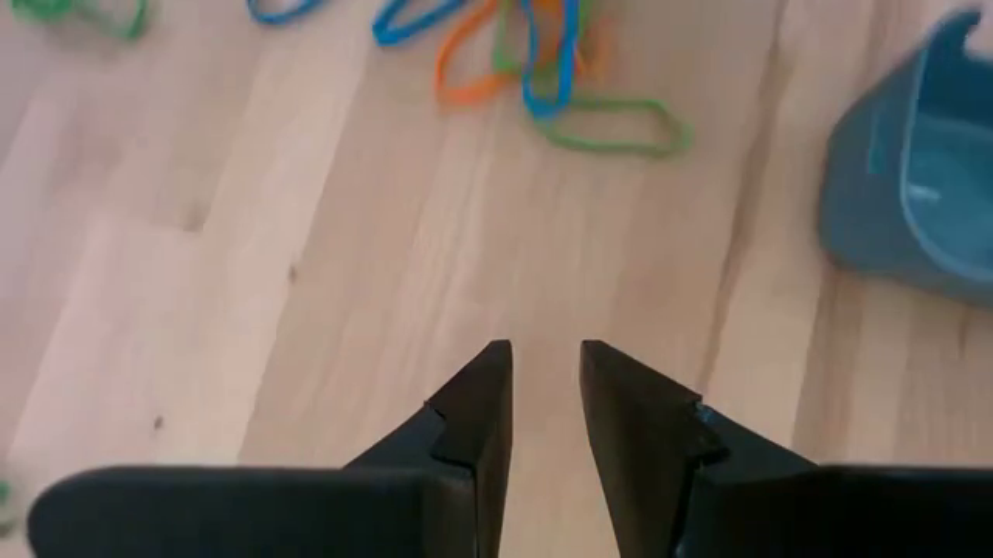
horizontal and vertical fingertip correction for the blue basket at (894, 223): right: 5.3 inches, up: 0.5 inches
TCP approach offset of the blue basket: 3.3 inches
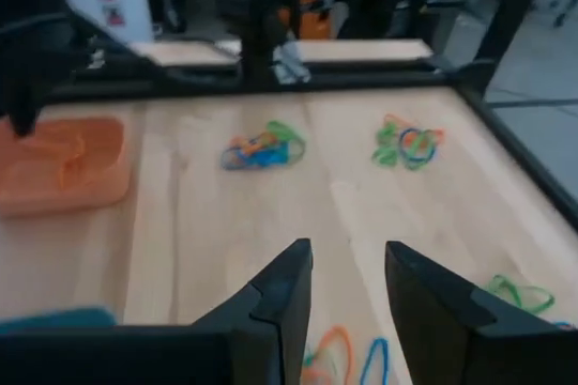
TCP approach offset of the small orange plastic basket at (57, 170): 11.9 inches
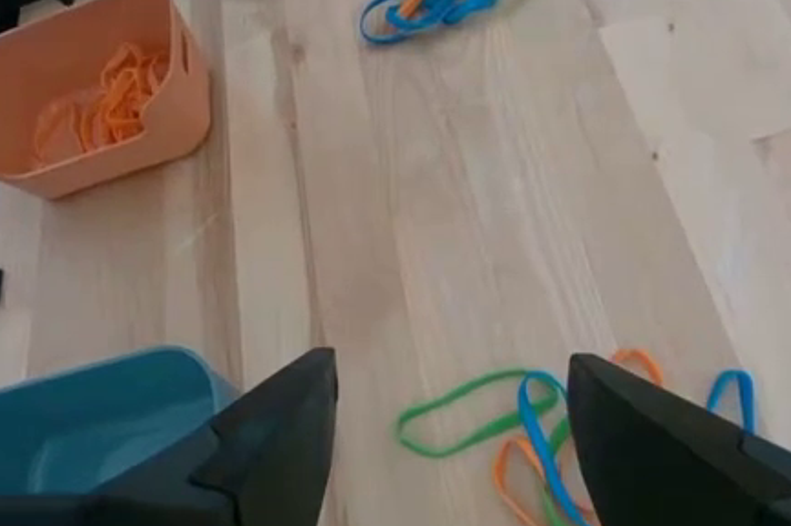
TCP approach offset of the blue basket at (48, 435): 6.5 inches
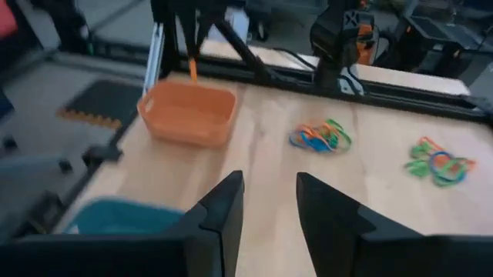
TCP approach offset of the blue basket at (113, 215): 6.1 inches
